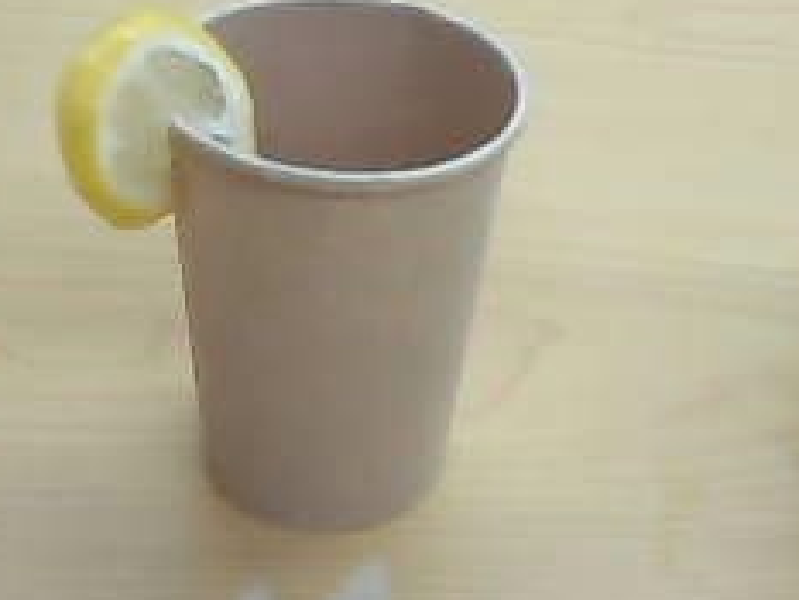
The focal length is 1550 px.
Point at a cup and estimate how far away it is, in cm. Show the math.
Pixel: (334, 241)
Edges: (176, 222), (473, 292)
Span in the image = √((473 - 176)² + (292 - 222)²) = 305 px
True span ≈ 5.9 cm
Distance from the camera = focal length × true span / span in the image = 1550 × 5.9 / 305 = 30.0 cm
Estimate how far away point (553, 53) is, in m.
0.526
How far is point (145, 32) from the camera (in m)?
0.285
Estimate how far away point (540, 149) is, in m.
0.468
